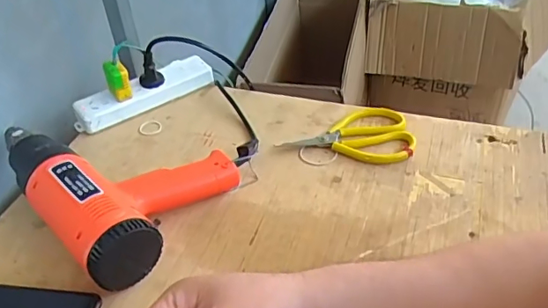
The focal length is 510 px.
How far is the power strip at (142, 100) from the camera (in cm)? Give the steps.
Edges: (73, 124), (211, 67)
Actual size ≈ 20.8 cm
Apparent size = √((211 - 73)² + (124 - 67)²) = 149 px
Depth = focal length × actual size / apparent size = 510 × 20.8 / 149 = 71.2 cm
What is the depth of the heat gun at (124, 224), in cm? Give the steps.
Edges: (8, 158), (239, 185)
Actual size ≈ 26.0 cm
Apparent size = √((239 - 8)² + (185 - 158)²) = 233 px
Depth = focal length × actual size / apparent size = 510 × 26.0 / 233 = 56.9 cm
